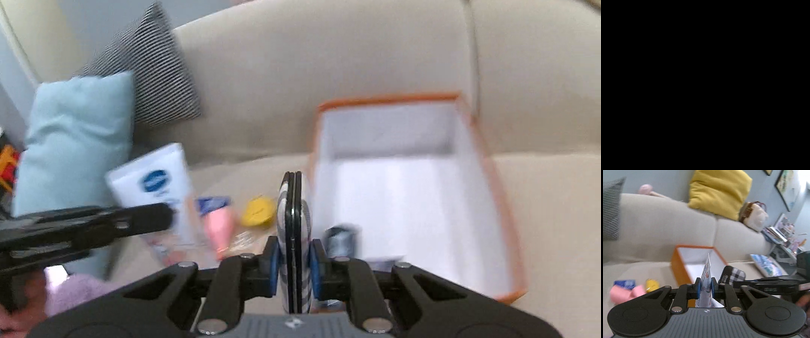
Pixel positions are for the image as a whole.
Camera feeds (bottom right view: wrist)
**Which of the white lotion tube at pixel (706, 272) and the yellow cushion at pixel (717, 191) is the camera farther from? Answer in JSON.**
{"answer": "yellow cushion"}

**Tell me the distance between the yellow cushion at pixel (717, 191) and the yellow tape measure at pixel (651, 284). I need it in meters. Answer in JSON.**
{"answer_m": 0.571}

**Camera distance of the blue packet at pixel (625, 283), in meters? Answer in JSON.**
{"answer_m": 0.266}

